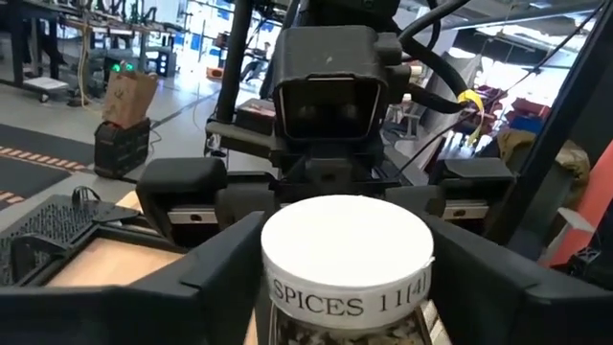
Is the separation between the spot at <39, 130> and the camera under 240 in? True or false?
true
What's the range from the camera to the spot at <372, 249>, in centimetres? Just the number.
7.1
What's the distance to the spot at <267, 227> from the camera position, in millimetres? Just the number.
82
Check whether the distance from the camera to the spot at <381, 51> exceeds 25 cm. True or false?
false
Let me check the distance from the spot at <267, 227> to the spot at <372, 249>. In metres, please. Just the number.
0.028
